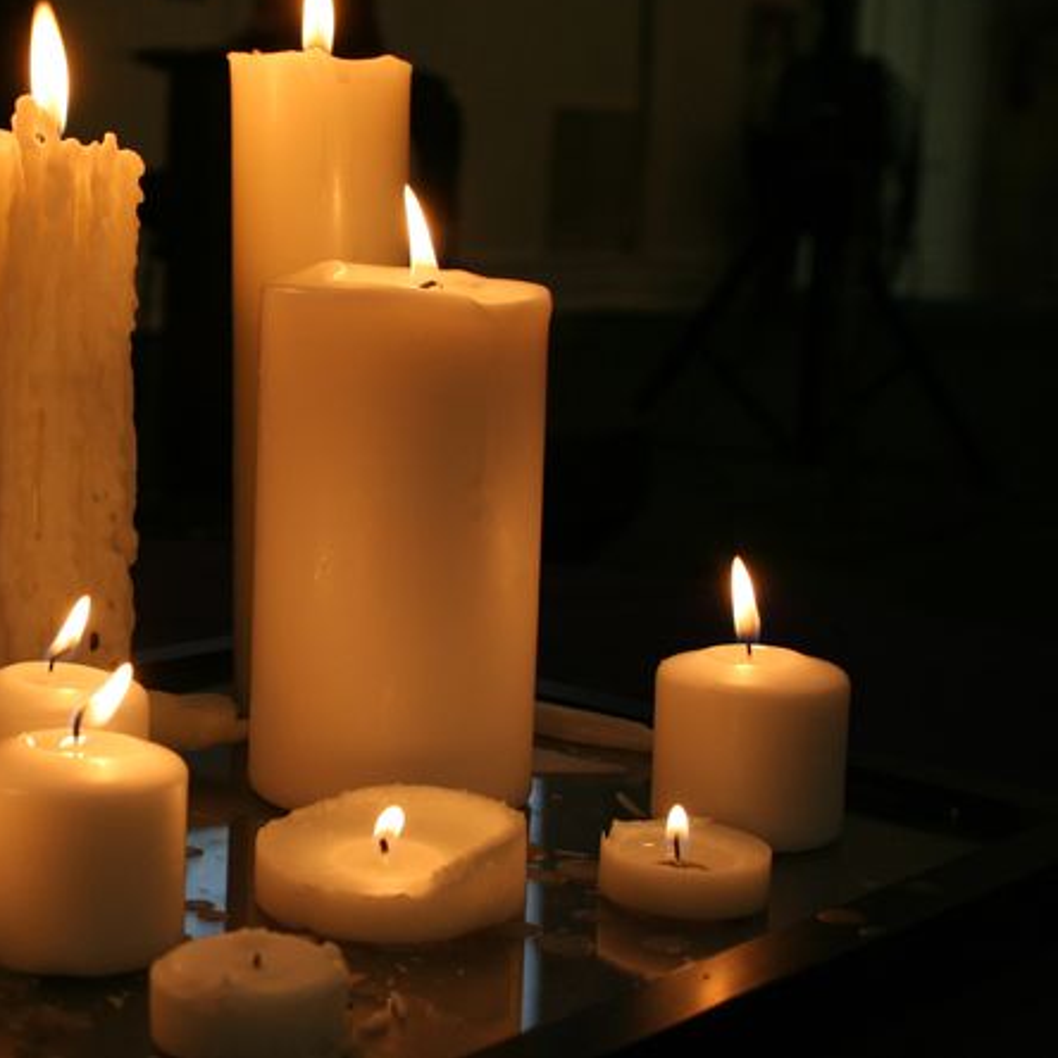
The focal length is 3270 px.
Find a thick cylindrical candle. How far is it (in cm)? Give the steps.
Pixel: (396, 532)
Edge pixels: (387, 780), (391, 198)
Size in the image = sqrt((391 - 387)^2 + (780 - 198)^2) = 582 px
Real size ≈ 14.7 cm
Distance = focal length * real size / size in the image = 3270 * 14.7 / 582 = 82.6 cm
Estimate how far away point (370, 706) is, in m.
0.830
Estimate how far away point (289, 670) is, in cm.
83.9
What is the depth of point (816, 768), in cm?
82.3
